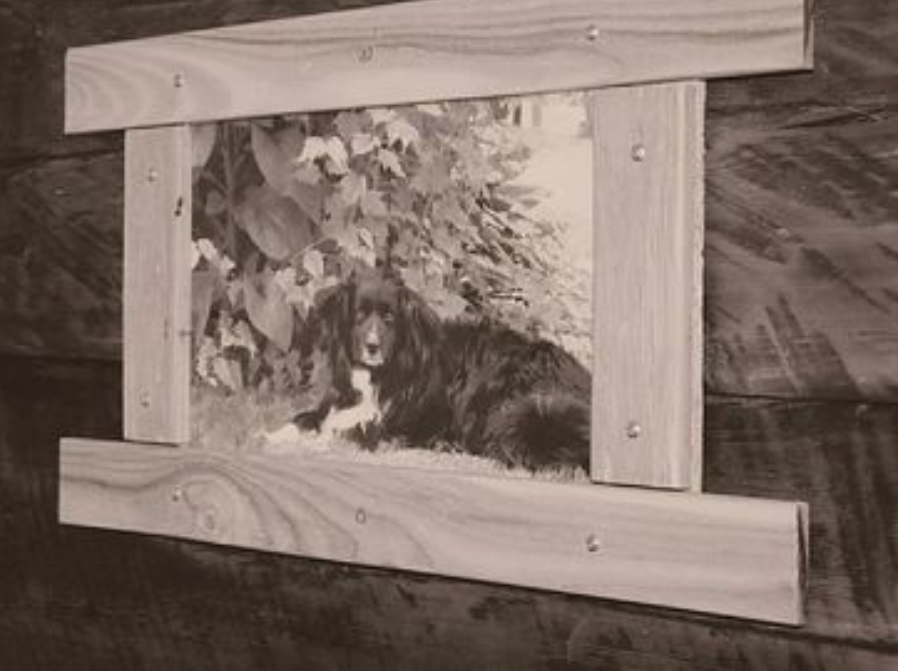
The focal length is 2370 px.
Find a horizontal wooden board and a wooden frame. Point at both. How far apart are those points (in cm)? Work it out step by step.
Horizontal wooden board: pixel (456, 523), depth ≈ 184.7 cm
Wooden frame: pixel (628, 287), depth ≈ 175.2 cm
Difference in the image plane ≈ 21.9 cm
Depth difference = 184.7 - 175.2 = 9.5 cm
Straight-line distance = √(difference in the image plane² + depth difference²) = √(21.9² + 9.5²) = 23.9 cm
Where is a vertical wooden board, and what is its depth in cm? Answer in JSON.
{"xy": [650, 287], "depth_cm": 174.2}
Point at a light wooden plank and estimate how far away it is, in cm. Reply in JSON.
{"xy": [461, 45], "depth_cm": 185.1}
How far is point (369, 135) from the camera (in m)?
1.911
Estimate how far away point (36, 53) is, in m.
2.197
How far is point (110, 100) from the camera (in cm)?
209.5
